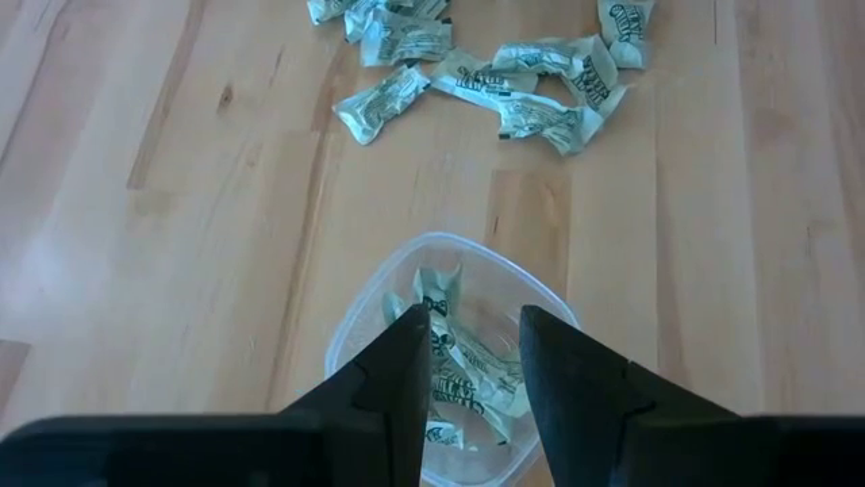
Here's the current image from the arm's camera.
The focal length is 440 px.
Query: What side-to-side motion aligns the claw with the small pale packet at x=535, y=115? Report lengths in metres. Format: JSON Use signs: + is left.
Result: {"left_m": -0.043}
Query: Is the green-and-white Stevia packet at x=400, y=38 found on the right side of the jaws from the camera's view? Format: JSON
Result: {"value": false}
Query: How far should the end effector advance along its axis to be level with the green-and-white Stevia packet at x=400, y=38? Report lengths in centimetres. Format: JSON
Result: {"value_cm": 19.4}
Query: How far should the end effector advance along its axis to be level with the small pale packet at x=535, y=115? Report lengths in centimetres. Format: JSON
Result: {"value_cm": 14.9}
